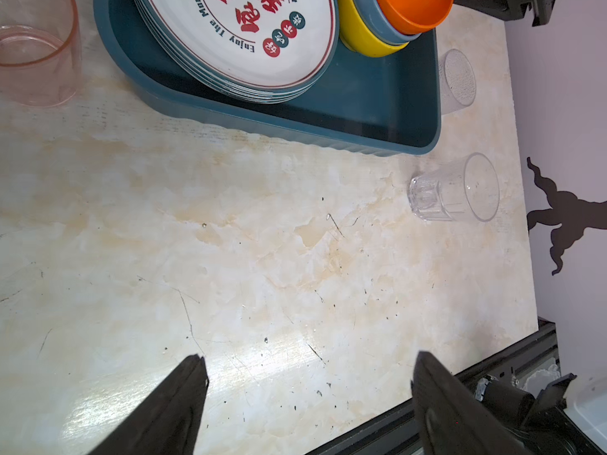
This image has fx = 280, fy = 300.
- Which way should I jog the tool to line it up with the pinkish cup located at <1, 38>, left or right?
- For the pinkish cup located at <1, 38>, it's left.
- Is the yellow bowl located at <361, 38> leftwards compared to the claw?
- no
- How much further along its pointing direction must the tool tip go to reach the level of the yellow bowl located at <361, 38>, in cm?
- 31.5 centimeters from the fingertips.
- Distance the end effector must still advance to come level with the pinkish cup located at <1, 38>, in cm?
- 17.6 centimeters forward.
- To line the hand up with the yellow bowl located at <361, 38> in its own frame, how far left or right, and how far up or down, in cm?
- It's 6.9 centimeters right and 11.0 centimeters up.
